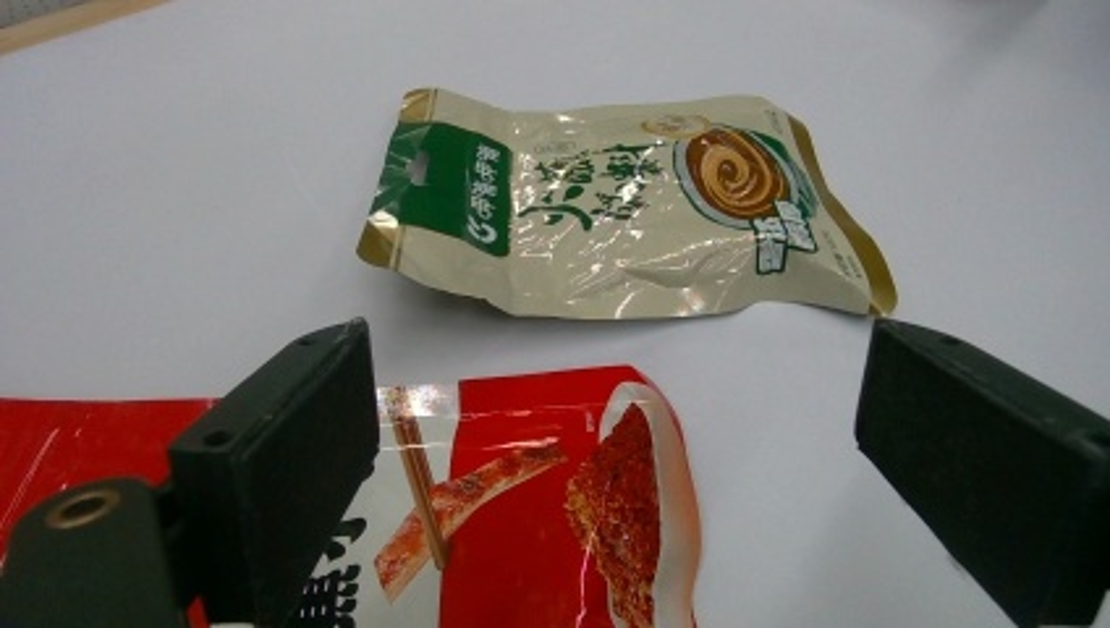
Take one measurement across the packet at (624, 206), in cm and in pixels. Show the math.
True span ≈ 17.7 cm
Opposite edges: (376, 200), (847, 212)
Apparent span = √((847 - 376)² + (212 - 200)²) = 471 px
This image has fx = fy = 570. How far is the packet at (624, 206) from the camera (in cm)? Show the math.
Distance from the camera = focal length × true span / apparent span = 570 × 17.7 / 471 = 21.4 cm
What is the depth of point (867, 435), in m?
0.09
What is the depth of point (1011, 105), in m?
0.27
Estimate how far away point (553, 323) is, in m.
0.19
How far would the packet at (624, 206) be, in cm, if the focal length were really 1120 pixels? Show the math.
Distance from the camera = focal length × true span / apparent span = 1120 × 17.7 / 471 = 42.1 cm
